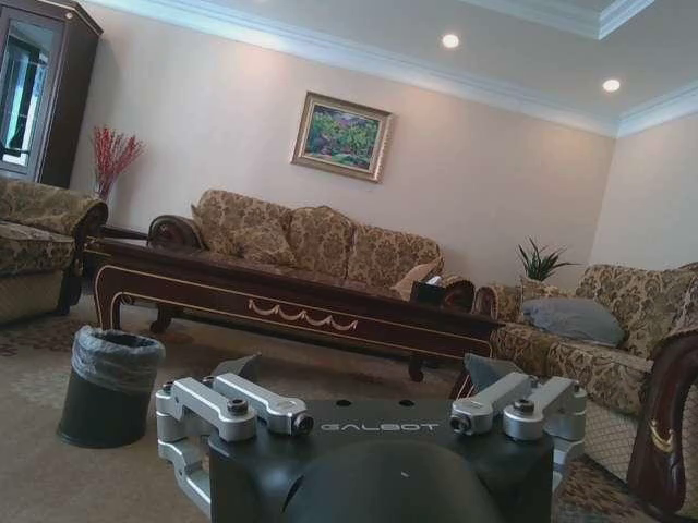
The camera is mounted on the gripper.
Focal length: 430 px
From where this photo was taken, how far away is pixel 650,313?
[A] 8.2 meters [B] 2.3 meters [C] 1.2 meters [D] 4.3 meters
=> B
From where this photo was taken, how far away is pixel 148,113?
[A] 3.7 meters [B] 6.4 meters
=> A
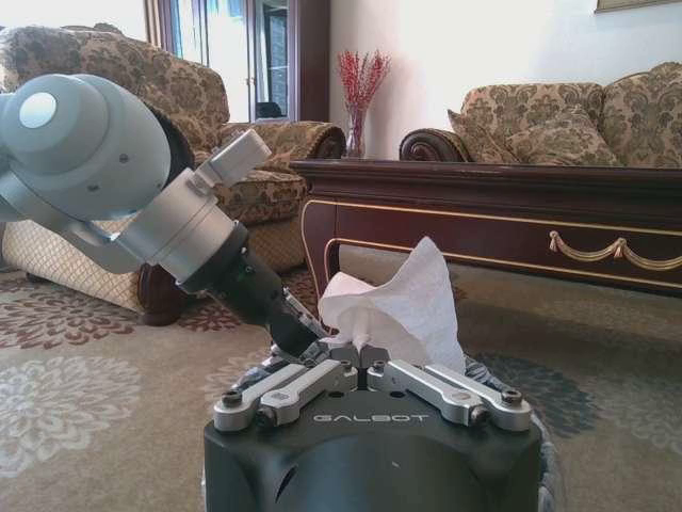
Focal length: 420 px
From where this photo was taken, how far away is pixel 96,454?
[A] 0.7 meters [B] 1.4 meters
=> A
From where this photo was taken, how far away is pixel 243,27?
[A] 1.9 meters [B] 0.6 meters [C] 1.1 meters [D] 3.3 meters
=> D
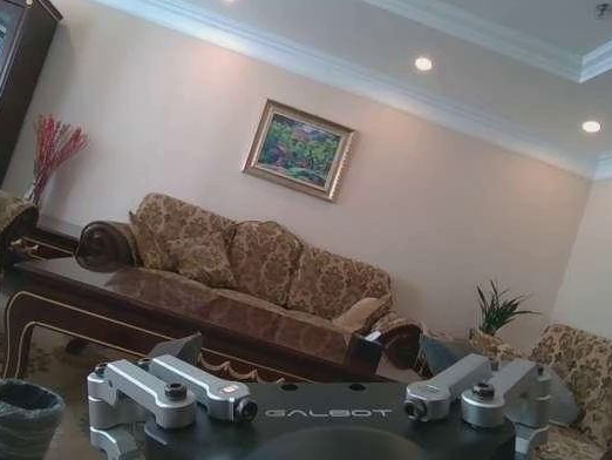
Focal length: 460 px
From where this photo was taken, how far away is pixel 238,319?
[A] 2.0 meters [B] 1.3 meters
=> A
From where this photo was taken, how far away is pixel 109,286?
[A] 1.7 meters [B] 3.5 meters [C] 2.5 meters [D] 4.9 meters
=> A
